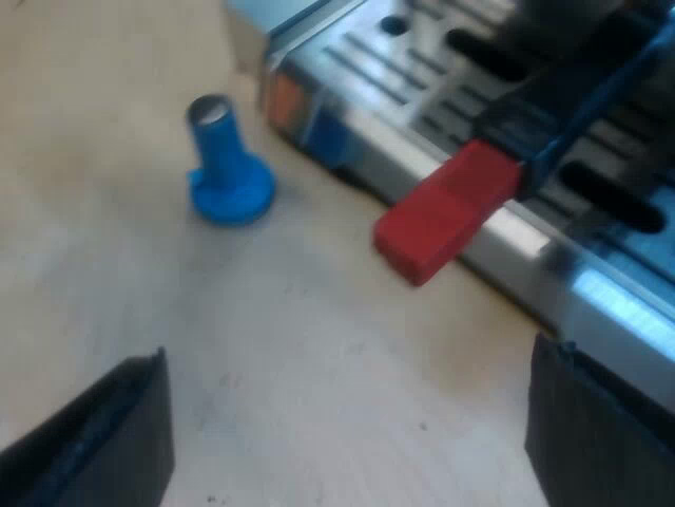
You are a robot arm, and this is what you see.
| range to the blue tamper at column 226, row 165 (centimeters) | 36.6 |
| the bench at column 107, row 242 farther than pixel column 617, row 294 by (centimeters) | 10.3 |
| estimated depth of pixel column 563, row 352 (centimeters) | 10.5 |
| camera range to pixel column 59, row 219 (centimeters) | 41.0 |
